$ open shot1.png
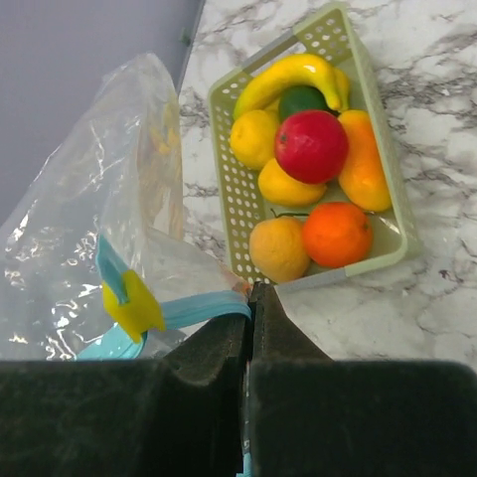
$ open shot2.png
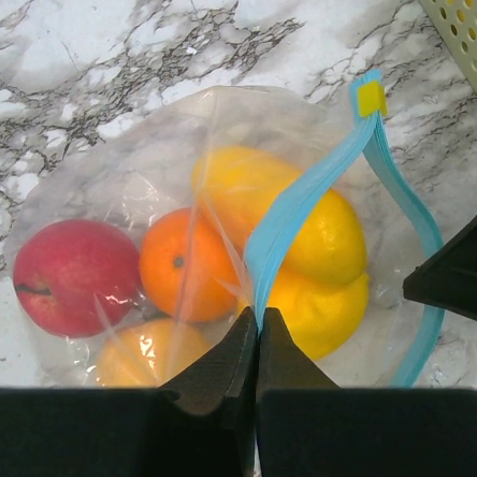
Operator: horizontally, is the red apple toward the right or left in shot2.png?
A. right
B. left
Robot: B
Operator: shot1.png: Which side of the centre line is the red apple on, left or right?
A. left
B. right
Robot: B
